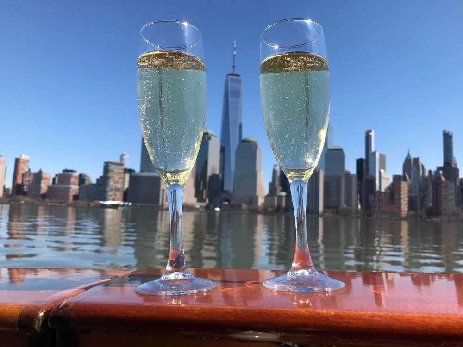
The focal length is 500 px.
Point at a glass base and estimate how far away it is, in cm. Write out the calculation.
Pixel: (303, 281)
Edges: (264, 281), (344, 283)
Apparent span = sqrt((344 - 264)^2 + (283 - 281)^2) = 80 px
True span: about 5.6 cm
Distance = focal length * true span / apparent span = 500 * 5.6 / 80 = 35.0 cm
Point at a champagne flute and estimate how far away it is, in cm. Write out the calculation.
Pixel: (172, 130)
Edges: (169, 21), (176, 293)
Apparent span = sqrt((176 - 169)^2 + (293 - 21)^2) = 272 px
True span: about 21.1 cm
Distance = focal length * true span / apparent span = 500 * 21.1 / 272 = 38.8 cm
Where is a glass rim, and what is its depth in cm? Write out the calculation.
Pixel: (171, 21)
Edges: (139, 32), (202, 35)
Apparent span = sqrt((202 - 139)^2 + (35 - 32)^2) = 63 px
True span: about 5.0 cm
Distance = focal length * true span / apparent span = 500 * 5.0 / 63 = 39.7 cm
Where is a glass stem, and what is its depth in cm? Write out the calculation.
Pixel: (301, 226)
Edges: (298, 180), (303, 268)
Apparent span = sqrt((303 - 298)^2 + (268 - 180)^2) = 88 px
True span: about 6.7 cm
Distance = focal length * true span / apparent span = 500 * 6.7 / 88 = 38.1 cm
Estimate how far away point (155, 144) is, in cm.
38.7
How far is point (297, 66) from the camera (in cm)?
40.3
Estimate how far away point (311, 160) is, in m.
0.405
